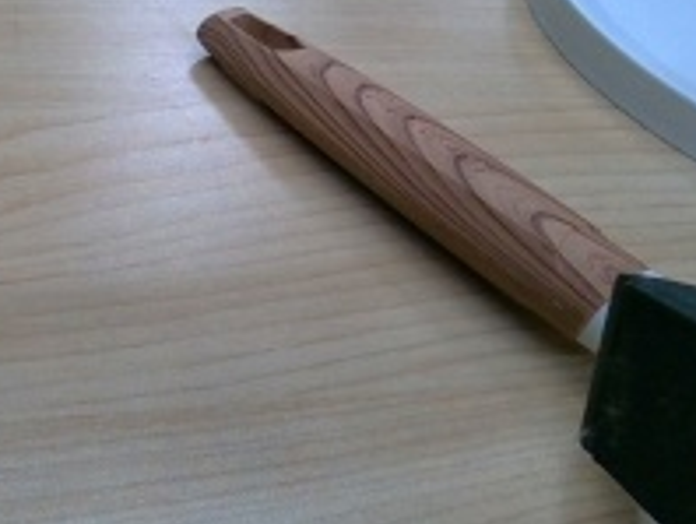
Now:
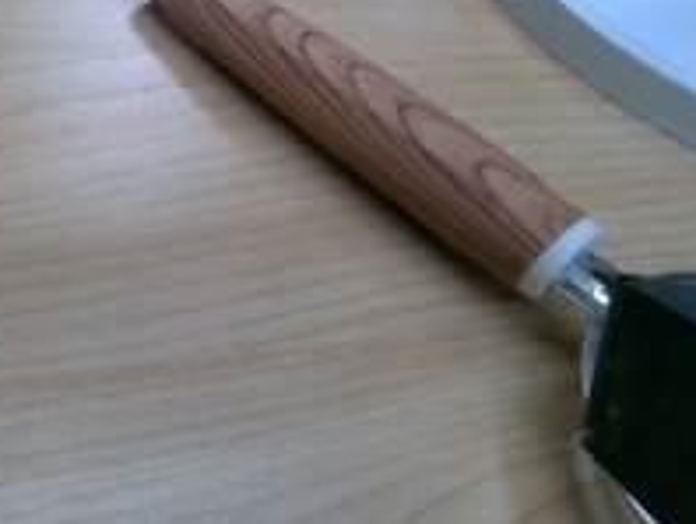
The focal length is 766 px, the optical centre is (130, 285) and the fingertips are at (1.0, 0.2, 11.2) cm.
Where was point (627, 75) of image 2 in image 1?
[694, 126]
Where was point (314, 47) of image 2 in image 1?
[371, 100]
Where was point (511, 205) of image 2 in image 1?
[570, 257]
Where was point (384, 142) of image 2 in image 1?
[440, 192]
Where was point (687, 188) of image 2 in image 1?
out of view
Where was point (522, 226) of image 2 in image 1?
[581, 278]
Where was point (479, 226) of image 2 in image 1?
[537, 277]
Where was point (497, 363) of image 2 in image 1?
[556, 417]
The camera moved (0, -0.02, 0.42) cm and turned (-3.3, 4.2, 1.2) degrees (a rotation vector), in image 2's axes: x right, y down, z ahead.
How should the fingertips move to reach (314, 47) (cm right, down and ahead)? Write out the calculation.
Match in image 1: (371, 100)
Lens distortion: small
With the camera's turn undone = (371, 100) rotated by (3.3, -4.2, -1.2) degrees = (310, 52)
Parallax in y = 52 - 47 = 5 px, too small to triangulate
Estimated depth ≈ 16.6 cm
Right of the camera = (x - centre x) · depth / focal length = (314 - 130) · 16.6 / 766 = 4.0 cm
Down from the camera = (y - centre y) · depth / focal length = (47 - 285) · 16.6 / 766 = -5.2 cm
From the fingertips = (right, down, depth) - fingertips = (4.0, -5.2, 16.6) - (1.0, 0.2, 11.2) = (3.0, -5.4, 5.4) cm
Would closing now pinch that exact spot? no
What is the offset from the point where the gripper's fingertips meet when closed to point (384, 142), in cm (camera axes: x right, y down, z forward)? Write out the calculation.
Match in image 1: (440, 192)
Lens distortion: small
With the camera's turn undone = (440, 192) rotated by (3.3, -4.2, -1.2) degrees = (376, 144)
Parallax in x = 376 - 384 = -8 px, too small to triangulate
Estimated depth ≈ 15.3 cm
Right of the camera = (x - centre x) · depth / focal length = (384 - 130) · 15.3 / 766 = 5.1 cm
Down from the camera = (y - centre y) · depth / focal length = (142 - 285) · 15.3 / 766 = -2.9 cm
From the fingertips = (right, down, depth) - fingertips = (5.1, -2.9, 15.3) - (1.0, 0.2, 11.2) = (4.1, -3.1, 4.1) cm
Would closing now pinch that exact spot? no
